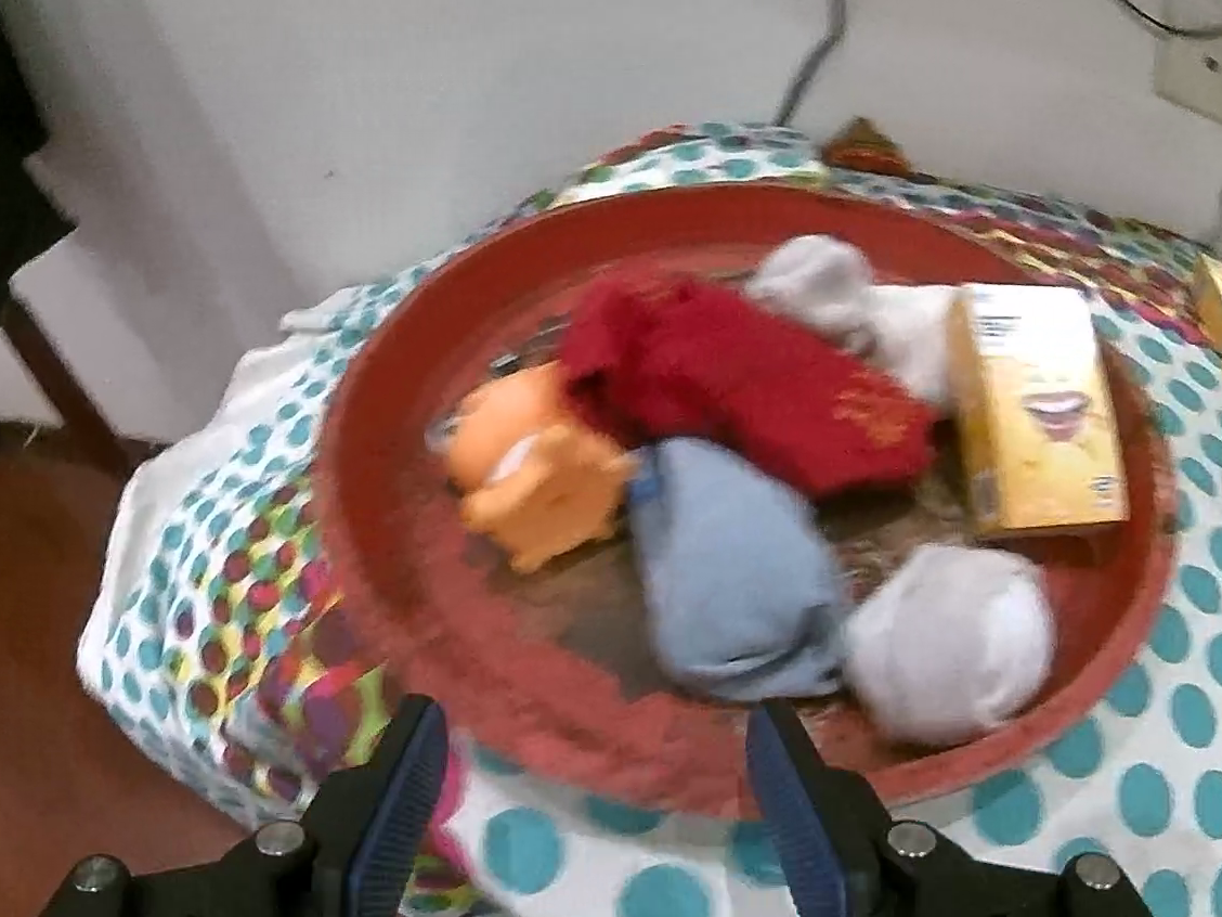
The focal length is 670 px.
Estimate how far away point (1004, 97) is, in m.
0.336
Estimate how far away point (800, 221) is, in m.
0.326
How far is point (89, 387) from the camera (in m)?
1.122
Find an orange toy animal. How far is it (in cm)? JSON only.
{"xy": [542, 482], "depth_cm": 19.4}
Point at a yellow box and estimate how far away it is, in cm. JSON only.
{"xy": [1041, 453], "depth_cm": 17.8}
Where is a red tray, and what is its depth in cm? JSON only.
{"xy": [542, 663], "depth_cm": 20.2}
